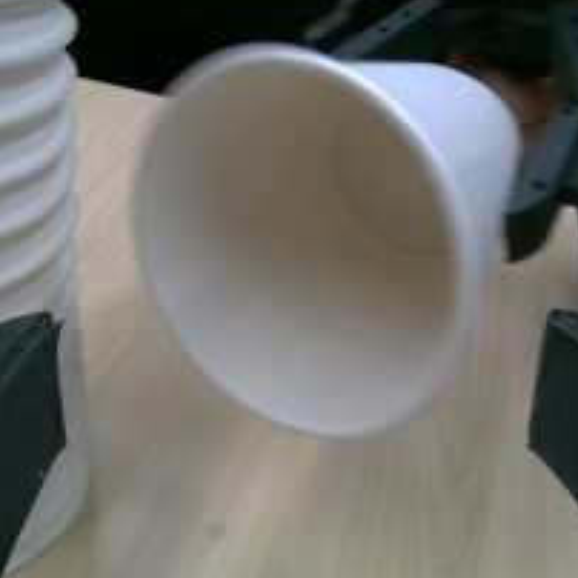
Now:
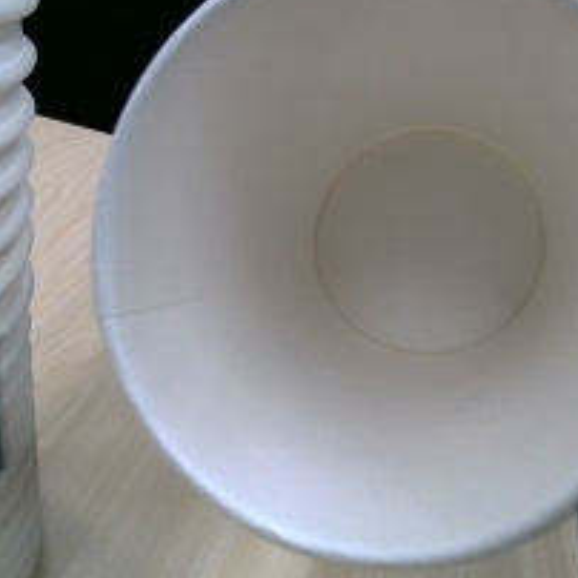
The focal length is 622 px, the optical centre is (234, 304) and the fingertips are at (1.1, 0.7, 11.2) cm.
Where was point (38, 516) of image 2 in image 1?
[89, 450]
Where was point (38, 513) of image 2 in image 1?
[89, 447]
